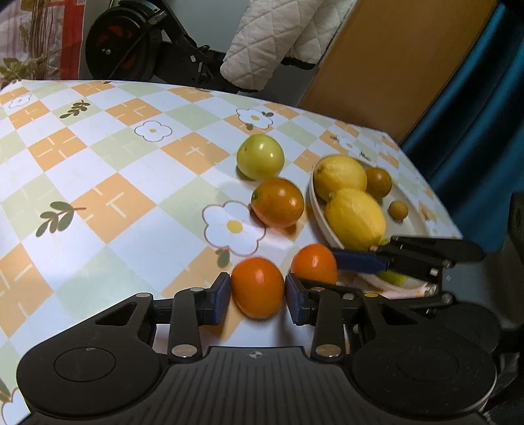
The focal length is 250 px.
Suppose I mirror this picture across its horizontal axis. Would the white plate at (413, 225) then appear on the left or right? Return JSON.
Answer: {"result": "right"}
If a depth map placed the small orange at (257, 280) at the distance where the pale green round fruit at (261, 155) really is, would the mapped distance for the small orange at (257, 280) be too low or too high? Return JSON.
Answer: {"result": "too high"}
If the robot grabbed at the view's centre and missed the white plate at (413, 225), which way should the next attempt move, left or right? Return JSON.
Answer: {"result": "right"}
If this photo were turned upside down, which would then appear higher in it: the small orange at (257, 280) or the pale green round fruit at (261, 155)? Return JSON.
Answer: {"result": "the small orange"}
